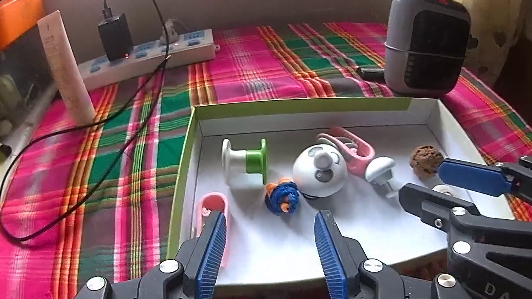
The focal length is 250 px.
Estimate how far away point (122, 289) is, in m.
0.066
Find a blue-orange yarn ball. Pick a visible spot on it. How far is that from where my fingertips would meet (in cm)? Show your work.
Where the fingertips would meet: pixel (269, 218), depth ~ 13.1 cm
Blue-orange yarn ball: pixel (282, 196), depth ~ 16.8 cm
Forward = object depth - fingertip depth = 16.8 - 13.1 = 3.7 cm
Right of the fingertips ~ 0.9 cm
Down from the fingertips ~ -0.5 cm
Distance = sqrt(forward**2 + right**2 + down**2) = sqrt(3.7**2 + 0.9**2 + (-0.5)**2) = 3.8 cm
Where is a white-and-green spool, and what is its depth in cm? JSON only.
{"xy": [245, 161], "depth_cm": 17.9}
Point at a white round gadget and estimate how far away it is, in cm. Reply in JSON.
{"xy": [319, 176], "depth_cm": 17.6}
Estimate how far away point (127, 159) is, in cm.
21.6
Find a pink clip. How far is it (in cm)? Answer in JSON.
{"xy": [348, 149], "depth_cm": 19.4}
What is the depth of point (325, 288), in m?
0.127
